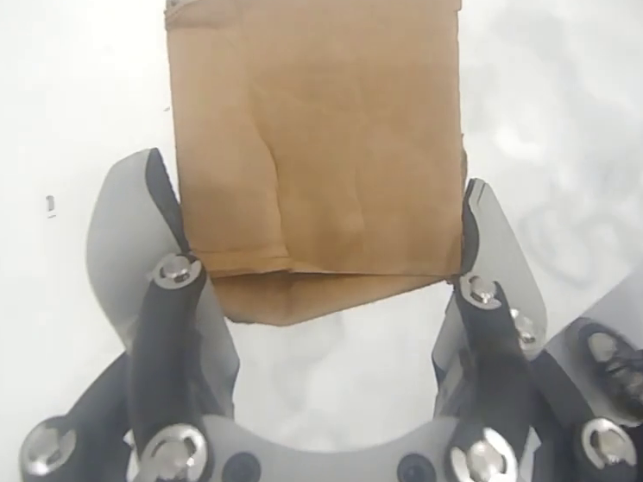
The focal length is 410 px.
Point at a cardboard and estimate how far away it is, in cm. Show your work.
Position in the image: (317, 106)
Endpoints: (178, 162), (461, 139)
Size in pixels = sqrt((461 - 178)^2 + (162 - 139)^2) = 284 px
Real size ≈ 7.6 cm
Depth = focal length * real size / size in pixels = 410 * 7.6 / 284 = 11.0 cm
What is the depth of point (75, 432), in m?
0.073
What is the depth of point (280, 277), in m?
0.111
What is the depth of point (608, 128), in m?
0.285
